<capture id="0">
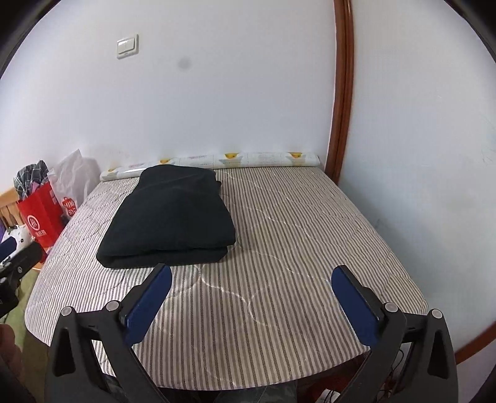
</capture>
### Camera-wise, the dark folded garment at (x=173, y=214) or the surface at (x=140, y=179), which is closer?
dark folded garment at (x=173, y=214)

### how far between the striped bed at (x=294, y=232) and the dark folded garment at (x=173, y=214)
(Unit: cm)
25

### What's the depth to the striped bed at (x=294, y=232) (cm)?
41

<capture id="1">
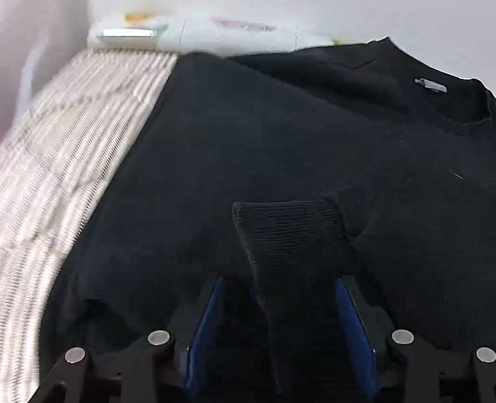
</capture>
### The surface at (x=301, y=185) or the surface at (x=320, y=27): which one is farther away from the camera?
surface at (x=320, y=27)

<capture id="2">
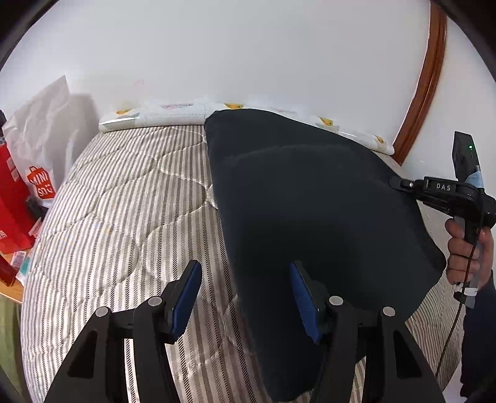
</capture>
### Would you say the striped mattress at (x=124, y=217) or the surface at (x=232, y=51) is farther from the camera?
surface at (x=232, y=51)

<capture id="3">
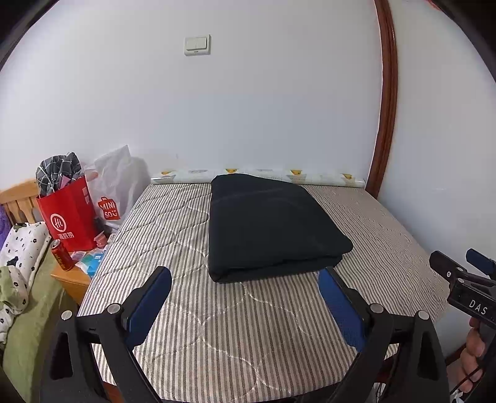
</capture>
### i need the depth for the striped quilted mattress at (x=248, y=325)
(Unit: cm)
25

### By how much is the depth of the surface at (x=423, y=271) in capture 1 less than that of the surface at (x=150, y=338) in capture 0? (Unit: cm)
7

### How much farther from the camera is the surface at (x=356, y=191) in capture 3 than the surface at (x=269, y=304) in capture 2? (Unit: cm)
58

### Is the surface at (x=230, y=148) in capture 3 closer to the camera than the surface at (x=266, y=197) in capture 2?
No

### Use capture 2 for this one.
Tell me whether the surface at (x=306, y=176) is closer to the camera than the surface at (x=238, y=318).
No

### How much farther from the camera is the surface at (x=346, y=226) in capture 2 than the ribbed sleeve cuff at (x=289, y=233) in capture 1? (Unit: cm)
3

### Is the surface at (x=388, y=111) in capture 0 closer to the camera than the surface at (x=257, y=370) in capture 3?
No

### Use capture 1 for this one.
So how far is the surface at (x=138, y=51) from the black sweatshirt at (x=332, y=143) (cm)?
24

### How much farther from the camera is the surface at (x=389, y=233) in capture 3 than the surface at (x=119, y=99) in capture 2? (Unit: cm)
16

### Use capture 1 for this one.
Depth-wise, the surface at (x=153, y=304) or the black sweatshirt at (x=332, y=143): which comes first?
surface at (x=153, y=304)

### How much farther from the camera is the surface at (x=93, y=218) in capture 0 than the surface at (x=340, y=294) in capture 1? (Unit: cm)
32

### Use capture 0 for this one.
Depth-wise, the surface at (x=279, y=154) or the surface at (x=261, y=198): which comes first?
surface at (x=261, y=198)

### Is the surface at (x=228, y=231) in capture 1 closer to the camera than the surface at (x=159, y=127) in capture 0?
Yes

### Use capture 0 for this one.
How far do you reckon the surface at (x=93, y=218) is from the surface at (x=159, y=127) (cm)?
38

